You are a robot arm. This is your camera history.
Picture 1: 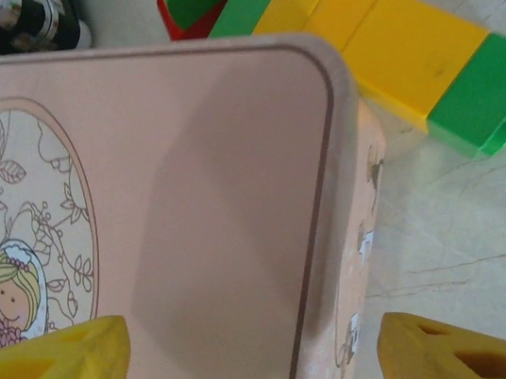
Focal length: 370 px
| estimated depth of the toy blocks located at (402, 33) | 12.6 cm |
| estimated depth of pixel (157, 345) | 10.2 cm |
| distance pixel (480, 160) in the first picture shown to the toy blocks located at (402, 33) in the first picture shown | 5.7 cm |
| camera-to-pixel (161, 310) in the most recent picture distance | 10.1 cm |
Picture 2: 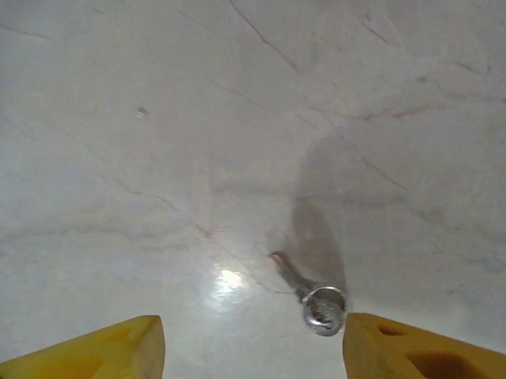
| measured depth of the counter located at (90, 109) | 15.4 cm |
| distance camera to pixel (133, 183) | 15.0 cm |
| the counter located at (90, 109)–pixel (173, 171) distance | 4.7 cm |
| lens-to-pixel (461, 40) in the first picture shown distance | 11.9 cm |
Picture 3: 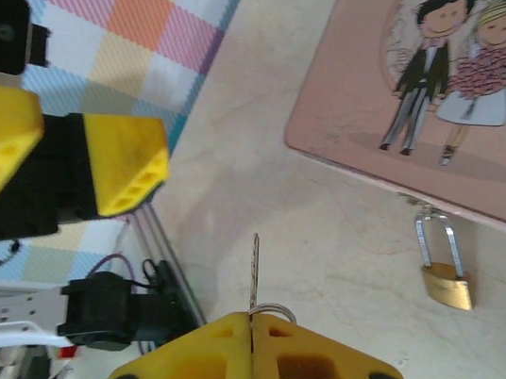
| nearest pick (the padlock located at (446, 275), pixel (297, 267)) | the padlock located at (446, 275) |
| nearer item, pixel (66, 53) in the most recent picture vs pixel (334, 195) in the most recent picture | pixel (334, 195) in the most recent picture |
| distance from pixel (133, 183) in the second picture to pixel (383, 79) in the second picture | 10.1 cm |
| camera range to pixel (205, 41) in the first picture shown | 9.8 cm |
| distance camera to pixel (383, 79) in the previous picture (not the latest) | 11.4 cm |
